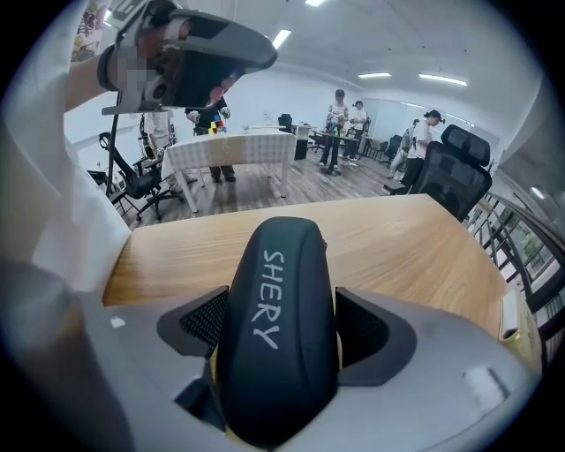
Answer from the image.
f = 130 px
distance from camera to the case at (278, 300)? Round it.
The depth is 8 centimetres.
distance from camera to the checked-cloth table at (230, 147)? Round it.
The depth is 108 centimetres.
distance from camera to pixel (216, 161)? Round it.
The depth is 111 centimetres.
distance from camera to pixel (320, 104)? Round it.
The depth is 403 centimetres.
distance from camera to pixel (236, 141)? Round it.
The depth is 107 centimetres.
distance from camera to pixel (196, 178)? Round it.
The depth is 212 centimetres.
